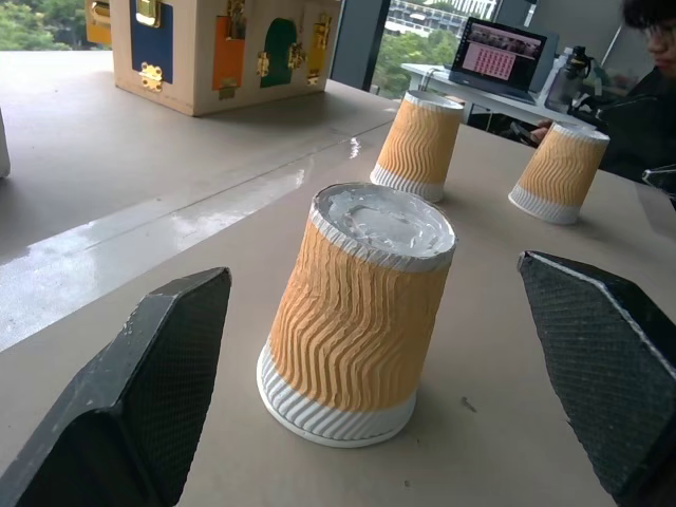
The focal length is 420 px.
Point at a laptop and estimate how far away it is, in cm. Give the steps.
Location: (509, 50)
Opposite edges: (458, 48), (537, 68)
Span in the image = √((537 − 458)² + (68 − 48)²) = 81 px
Actual span ≈ 27.5 cm
Depth = focal length × actual span / span in the image = 420 × 27.5 / 81 = 142.6 cm
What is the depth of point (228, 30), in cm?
42.5
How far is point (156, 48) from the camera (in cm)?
42.5
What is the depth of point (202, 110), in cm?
44.6
